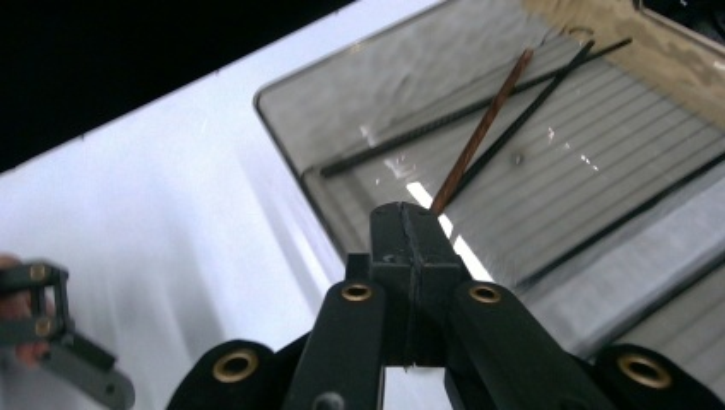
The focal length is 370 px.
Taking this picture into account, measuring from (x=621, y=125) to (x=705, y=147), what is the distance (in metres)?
0.04

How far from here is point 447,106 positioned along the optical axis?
270 millimetres

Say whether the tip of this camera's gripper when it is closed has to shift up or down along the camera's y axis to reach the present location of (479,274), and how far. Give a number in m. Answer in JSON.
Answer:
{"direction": "down", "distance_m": 0.032}

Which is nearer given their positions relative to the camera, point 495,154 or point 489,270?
point 489,270

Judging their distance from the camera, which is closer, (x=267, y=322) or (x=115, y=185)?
(x=267, y=322)

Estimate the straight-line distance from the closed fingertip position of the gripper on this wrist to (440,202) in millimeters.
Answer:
126

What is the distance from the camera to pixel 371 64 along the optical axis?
0.22 metres

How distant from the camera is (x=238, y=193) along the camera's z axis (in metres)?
0.26

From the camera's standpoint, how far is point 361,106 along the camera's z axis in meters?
0.24

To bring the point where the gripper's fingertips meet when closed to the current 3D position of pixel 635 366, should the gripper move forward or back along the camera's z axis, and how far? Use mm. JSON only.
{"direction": "back", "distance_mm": 59}

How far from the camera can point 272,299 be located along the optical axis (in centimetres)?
22.0

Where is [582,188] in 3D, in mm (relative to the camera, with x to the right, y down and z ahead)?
(132, -10, 222)

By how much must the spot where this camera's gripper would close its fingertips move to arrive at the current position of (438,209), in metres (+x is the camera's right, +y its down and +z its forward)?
(0.038, -0.004, 0.117)

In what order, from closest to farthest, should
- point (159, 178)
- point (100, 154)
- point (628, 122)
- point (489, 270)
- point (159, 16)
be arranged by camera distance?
1. point (489, 270)
2. point (628, 122)
3. point (159, 178)
4. point (100, 154)
5. point (159, 16)

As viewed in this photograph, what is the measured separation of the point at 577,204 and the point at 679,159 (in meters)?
0.07

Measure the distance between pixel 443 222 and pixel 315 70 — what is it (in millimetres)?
116

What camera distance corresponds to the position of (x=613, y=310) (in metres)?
0.19

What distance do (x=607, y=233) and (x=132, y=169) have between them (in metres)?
0.33

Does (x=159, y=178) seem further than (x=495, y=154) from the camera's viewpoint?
Yes

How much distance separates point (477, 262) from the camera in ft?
0.69

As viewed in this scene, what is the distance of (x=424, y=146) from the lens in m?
0.26

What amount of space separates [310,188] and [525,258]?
0.14 meters

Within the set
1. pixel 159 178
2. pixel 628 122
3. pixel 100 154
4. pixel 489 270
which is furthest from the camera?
pixel 100 154

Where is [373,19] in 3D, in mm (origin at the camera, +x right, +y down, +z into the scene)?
(11, -170, 339)

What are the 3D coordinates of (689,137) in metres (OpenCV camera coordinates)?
(0.203, -0.042, 0.228)

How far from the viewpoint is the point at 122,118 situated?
0.33 meters

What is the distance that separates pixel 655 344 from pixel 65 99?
1.531ft
